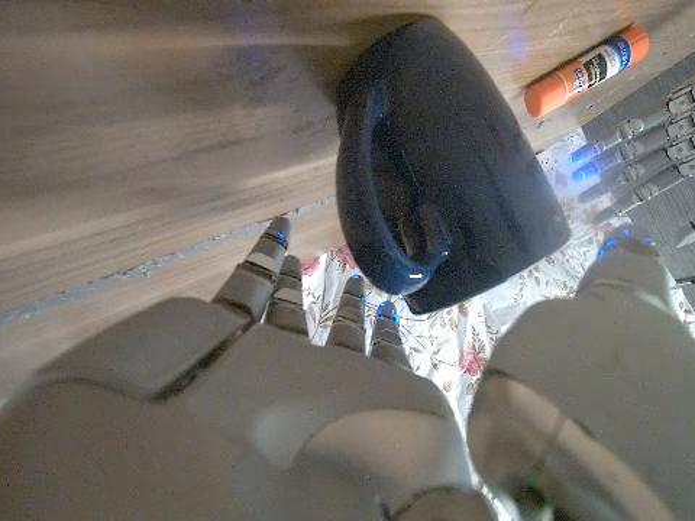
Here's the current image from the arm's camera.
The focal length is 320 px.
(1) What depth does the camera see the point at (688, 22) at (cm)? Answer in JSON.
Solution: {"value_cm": 33}
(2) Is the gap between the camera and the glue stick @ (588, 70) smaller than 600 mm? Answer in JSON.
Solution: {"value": true}
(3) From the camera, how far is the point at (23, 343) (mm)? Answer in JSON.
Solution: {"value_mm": 270}
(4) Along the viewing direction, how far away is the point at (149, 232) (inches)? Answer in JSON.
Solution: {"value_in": 8}
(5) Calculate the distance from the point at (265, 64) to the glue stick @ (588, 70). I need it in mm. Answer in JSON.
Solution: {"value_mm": 287}
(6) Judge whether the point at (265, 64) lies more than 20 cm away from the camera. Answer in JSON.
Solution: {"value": false}
